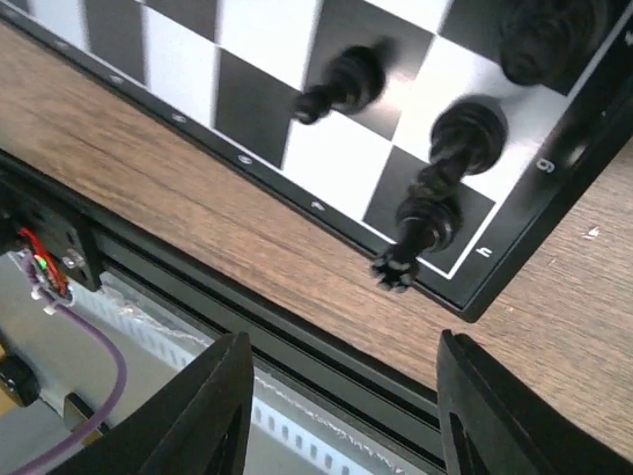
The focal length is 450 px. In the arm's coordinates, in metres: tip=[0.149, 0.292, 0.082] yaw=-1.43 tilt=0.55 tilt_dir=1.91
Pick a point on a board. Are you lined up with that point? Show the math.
Board: at (208, 20)
Where the gripper would land: (430, 243)
Error right in the picture ≈ -0.077 m
Error up in the picture ≈ 0.054 m
Picture right, in the arm's axes = (cos(yaw), sin(yaw)) = (cos(-1.43), sin(-1.43)) = (0.140, -0.990)
Picture up, in the arm's axes = (-sin(yaw), cos(yaw)) = (0.990, 0.140)
Move = error right · picture right + error up · picture up = -0.077 · (0.140, -0.990) + 0.054 · (0.990, 0.140) = (0.043, 0.084) m
Goal = tip + move = (0.149, 0.292) + (0.043, 0.084) = (0.192, 0.376) m
Distance to move = √(0.043² + 0.084²) = 0.094 m
Lined up (within 0.02 m)? 0.094 ≥ 0.02, so no
